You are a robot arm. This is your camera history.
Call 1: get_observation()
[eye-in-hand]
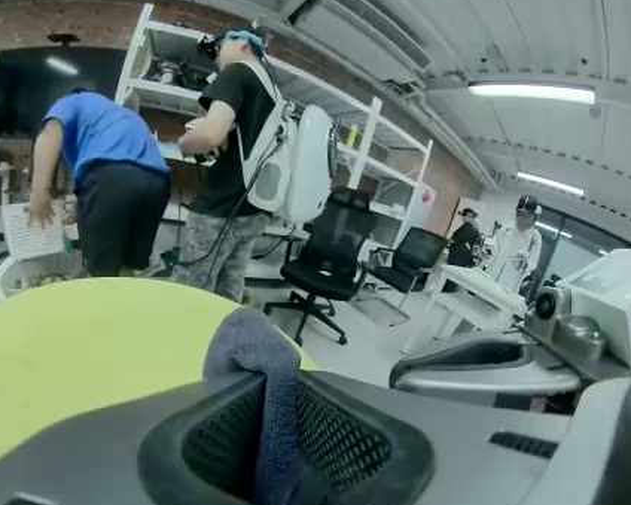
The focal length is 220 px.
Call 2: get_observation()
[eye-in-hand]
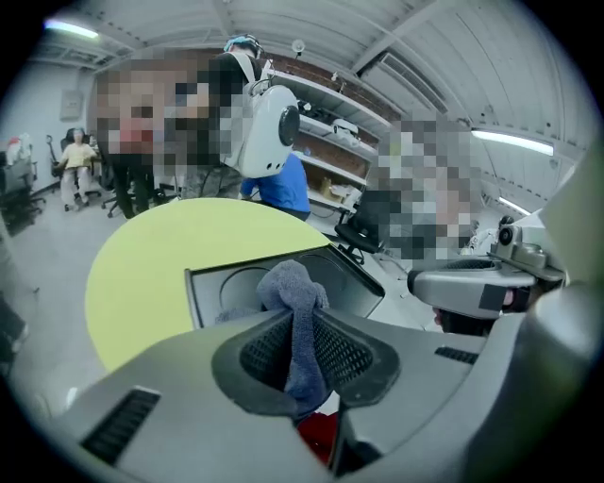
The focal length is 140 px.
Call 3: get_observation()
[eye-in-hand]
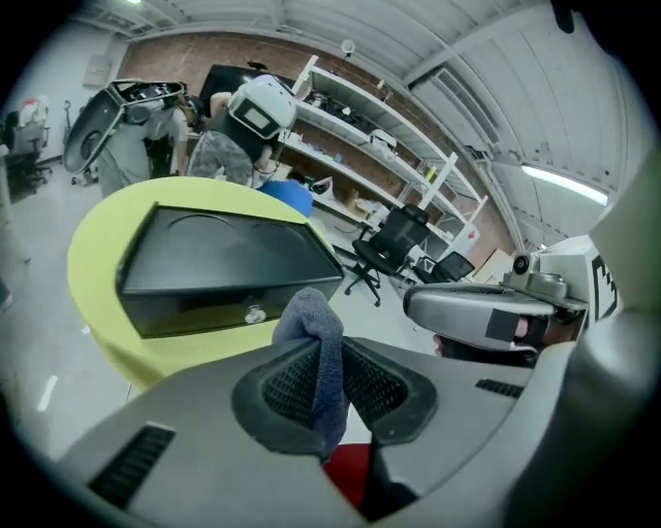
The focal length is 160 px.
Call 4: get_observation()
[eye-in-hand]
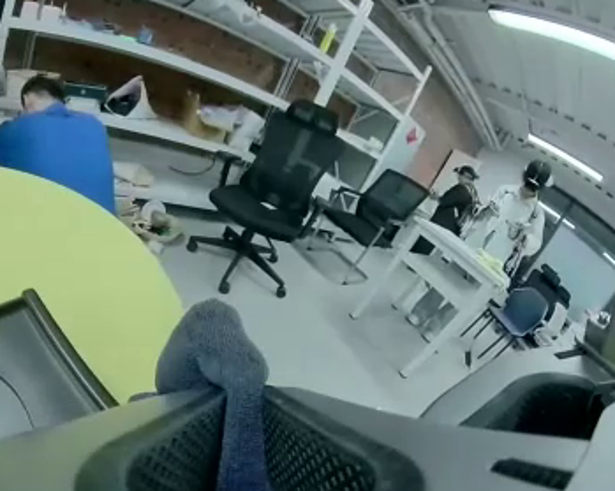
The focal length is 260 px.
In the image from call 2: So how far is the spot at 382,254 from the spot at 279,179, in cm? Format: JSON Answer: {"answer_cm": 248}
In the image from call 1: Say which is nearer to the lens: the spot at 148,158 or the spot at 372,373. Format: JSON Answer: {"answer": "spot at 148,158"}
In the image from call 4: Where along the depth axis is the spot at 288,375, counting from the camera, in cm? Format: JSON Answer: {"answer_cm": 125}
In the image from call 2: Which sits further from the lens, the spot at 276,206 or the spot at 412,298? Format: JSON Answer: {"answer": "spot at 412,298"}
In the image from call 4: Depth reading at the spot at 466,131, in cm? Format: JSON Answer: {"answer_cm": 496}
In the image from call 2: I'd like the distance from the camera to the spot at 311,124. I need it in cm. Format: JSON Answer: {"answer_cm": 145}
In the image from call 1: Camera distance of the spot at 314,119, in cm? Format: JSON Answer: {"answer_cm": 70}
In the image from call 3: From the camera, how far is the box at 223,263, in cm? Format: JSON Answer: {"answer_cm": 14}
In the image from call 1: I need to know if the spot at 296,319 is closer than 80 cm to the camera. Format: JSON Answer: {"answer": false}
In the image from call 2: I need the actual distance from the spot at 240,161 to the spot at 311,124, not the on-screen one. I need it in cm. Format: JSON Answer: {"answer_cm": 147}
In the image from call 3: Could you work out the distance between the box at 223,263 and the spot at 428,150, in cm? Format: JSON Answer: {"answer_cm": 263}
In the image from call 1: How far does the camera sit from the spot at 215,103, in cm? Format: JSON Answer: {"answer_cm": 61}
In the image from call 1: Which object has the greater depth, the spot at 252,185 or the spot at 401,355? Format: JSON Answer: {"answer": "spot at 401,355"}
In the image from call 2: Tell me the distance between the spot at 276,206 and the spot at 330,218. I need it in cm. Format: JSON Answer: {"answer_cm": 179}
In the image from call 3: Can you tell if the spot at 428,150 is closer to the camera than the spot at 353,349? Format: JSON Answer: {"answer": false}
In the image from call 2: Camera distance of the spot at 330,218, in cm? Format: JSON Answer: {"answer_cm": 272}
